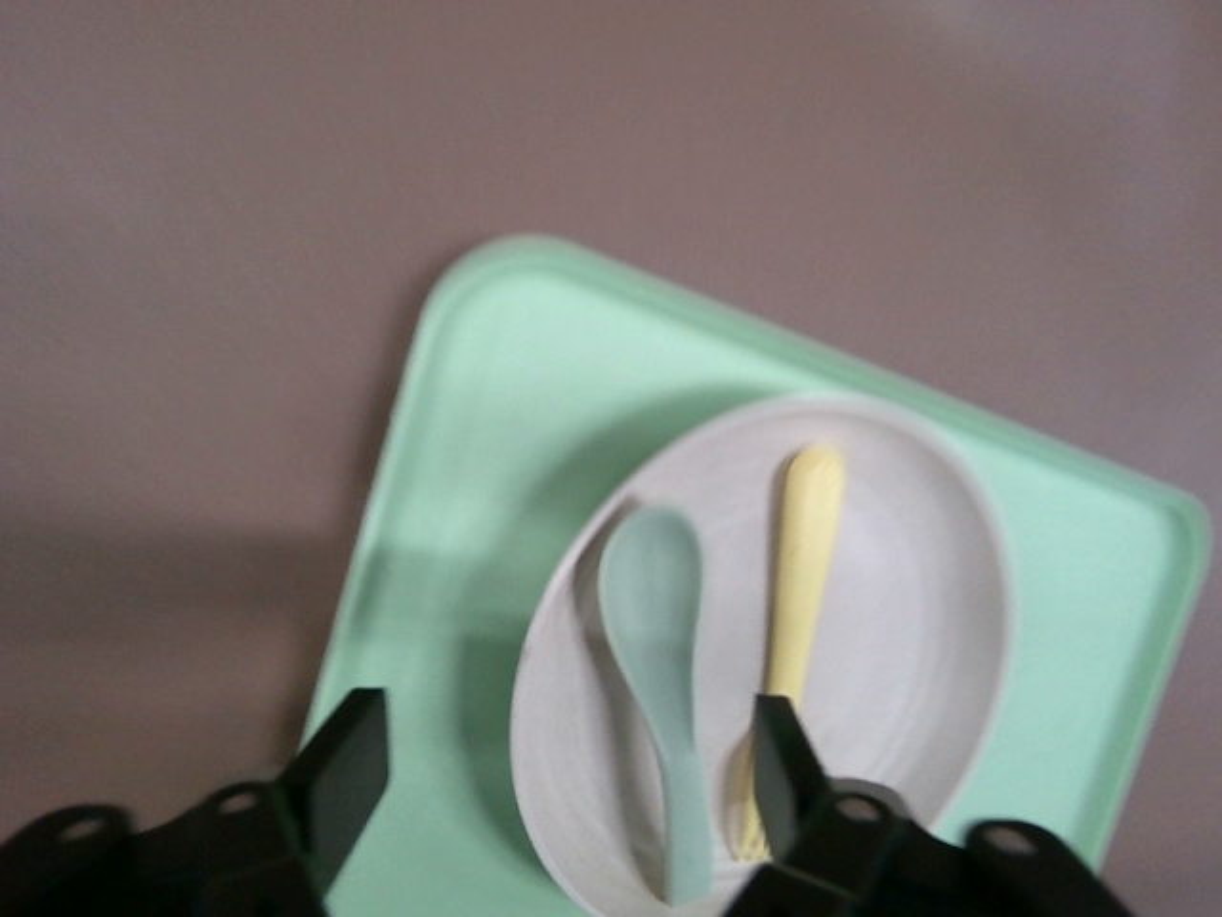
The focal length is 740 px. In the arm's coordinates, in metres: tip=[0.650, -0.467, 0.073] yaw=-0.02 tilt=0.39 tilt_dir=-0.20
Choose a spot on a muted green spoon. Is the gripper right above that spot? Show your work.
Muted green spoon: at (652, 554)
Spot straight below the gripper: (519, 670)
Gap right in the picture ≈ 0.040 m
Gap up in the picture ≈ 0.028 m
Picture right, in the arm's axes = (cos(yaw), sin(yaw)) = (cos(-0.02), sin(-0.02)) = (1.000, -0.020)
Picture up, in the arm's axes = (-sin(yaw), cos(yaw)) = (0.020, 1.000)
Move = gap right × picture right + gap up × picture up = 0.040 × (1.000, -0.020) + 0.028 × (0.020, 1.000) = (0.041, 0.027) m
New position = tip + move = (0.650, -0.467) + (0.041, 0.027) = (0.691, -0.440) m
Distance to move = √(0.041² + 0.027²) = 0.049 m
Lined up (within 0.02 m)? 0.049 ≥ 0.02, so no
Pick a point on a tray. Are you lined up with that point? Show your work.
Tray: at (558, 363)
Spot straight below the gripper: (519, 670)
Gap right in the picture ≈ 0.021 m
Gap up in the picture ≈ 0.083 m
Picture right, in the arm's axes = (cos(yaw), sin(yaw)) = (cos(-0.02), sin(-0.02)) = (1.000, -0.020)
Picture up, in the arm's axes = (-sin(yaw), cos(yaw)) = (0.020, 1.000)
Move = gap right × picture right + gap up × picture up = 0.021 × (1.000, -0.020) + 0.083 × (0.020, 1.000) = (0.023, 0.083) m
New position = tip + move = (0.650, -0.467) + (0.023, 0.083) = (0.673, -0.384) m
Distance to move = √(0.023² + 0.083²) = 0.086 m
Lined up (within 0.02 m)? 0.086 ≥ 0.02, so no
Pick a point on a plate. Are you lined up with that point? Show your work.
Plate: at (913, 621)
Spot straight below the gripper: (519, 670)
Gap right in the picture ≈ 0.149 m
Gap up in the picture ≈ -0.013 m, ignoring height (the point only appears above the landing spot because of the viewpoint)
Picture right, in the arm's axes = (cos(yaw), sin(yaw)) = (cos(-0.02), sin(-0.02)) = (1.000, -0.020)
Picture up, in the arm's axes = (-sin(yaw), cos(yaw)) = (0.020, 1.000)
Move = gap right × picture right + gap up × picture up = 0.149 × (1.000, -0.020) + (-0.013) × (0.020, 1.000) = (0.149, -0.016) m
New position = tip + move = (0.650, -0.467) + (0.149, -0.016) = (0.799, -0.483) m
Distance to move = √(0.149² + (-0.016)²) = 0.150 m
Lined up (within 0.02 m)? 0.150 ≥ 0.02, so no
